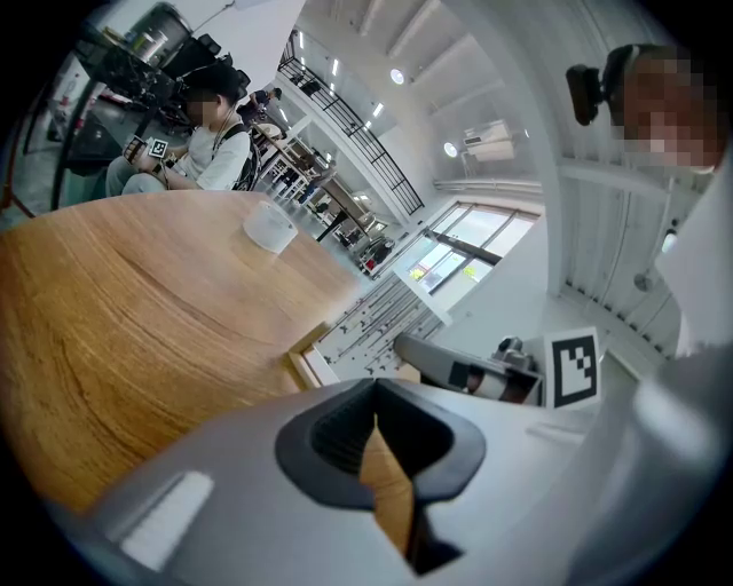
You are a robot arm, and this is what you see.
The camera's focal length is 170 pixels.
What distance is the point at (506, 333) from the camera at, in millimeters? 2129
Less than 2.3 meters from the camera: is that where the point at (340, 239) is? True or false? false
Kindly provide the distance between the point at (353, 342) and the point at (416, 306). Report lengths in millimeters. 79
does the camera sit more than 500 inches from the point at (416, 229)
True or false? false
